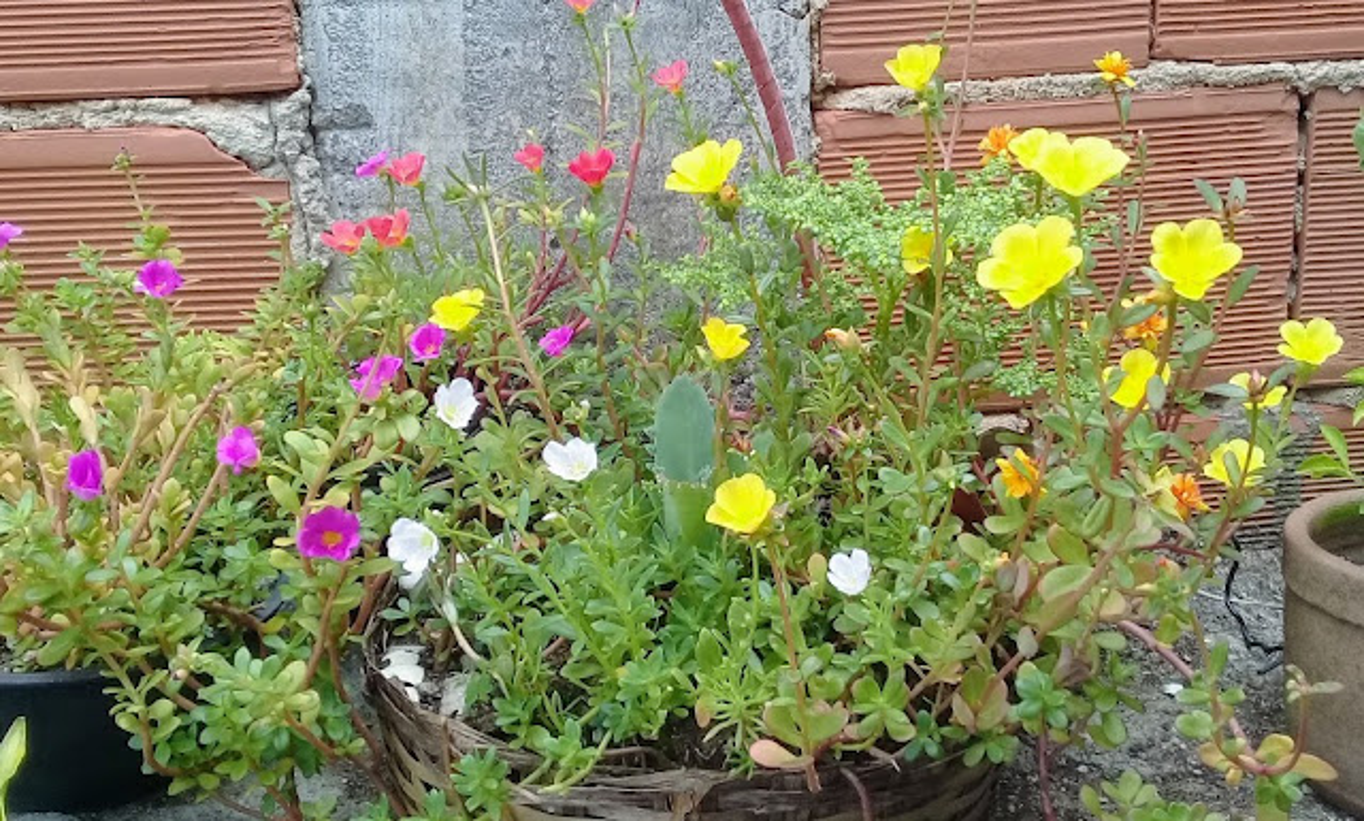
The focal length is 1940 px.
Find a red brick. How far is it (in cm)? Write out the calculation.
Pixel: (1166, 190)
Edges: (821, 114), (1290, 212)
Span in the image = √((1290 - 821)² + (212 - 114)²) = 479 px
True span ≈ 26.7 cm
Distance = focal length · true span / span in the image = 1940 · 26.7 / 479 = 108.1 cm
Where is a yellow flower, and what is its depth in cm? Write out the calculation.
Pixel: (1030, 261)
Edges: (981, 286), (1073, 235)
Span in the image = √((1073 - 981)² + (286 - 235)²) = 105 px
True span ≈ 3.7 cm
Distance = focal length · true span / span in the image = 1940 · 3.7 / 105 = 68.4 cm
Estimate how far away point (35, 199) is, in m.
1.05
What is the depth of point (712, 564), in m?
0.79
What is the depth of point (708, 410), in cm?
82.5
